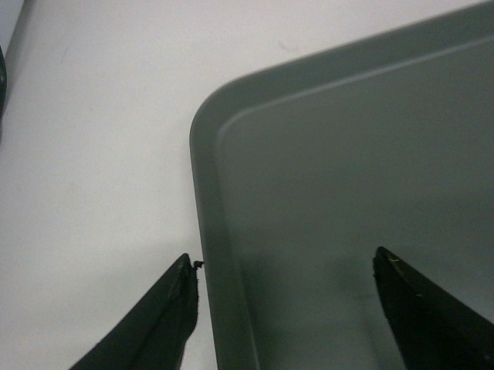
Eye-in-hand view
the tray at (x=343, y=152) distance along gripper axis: 7 centimeters
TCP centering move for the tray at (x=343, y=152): 4 centimeters to the right, then 1 centimeter up
